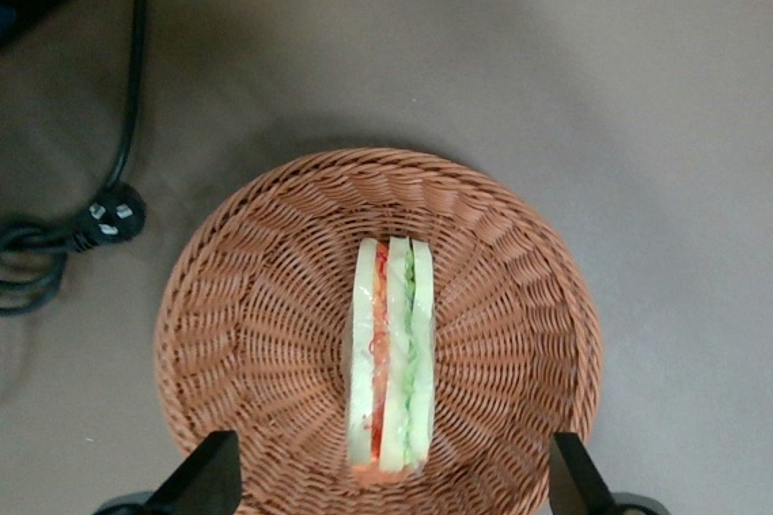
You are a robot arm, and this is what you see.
gripper tip distance to the reddish-brown wicker basket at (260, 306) = 0.247 metres
TCP to the sandwich along tool axis = 0.137 metres
the sandwich horizontal side vs hand = Left
